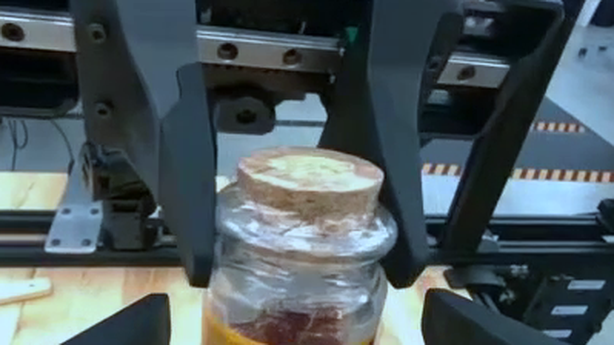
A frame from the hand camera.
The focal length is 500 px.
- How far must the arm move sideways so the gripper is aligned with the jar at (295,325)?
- 0.002 m left
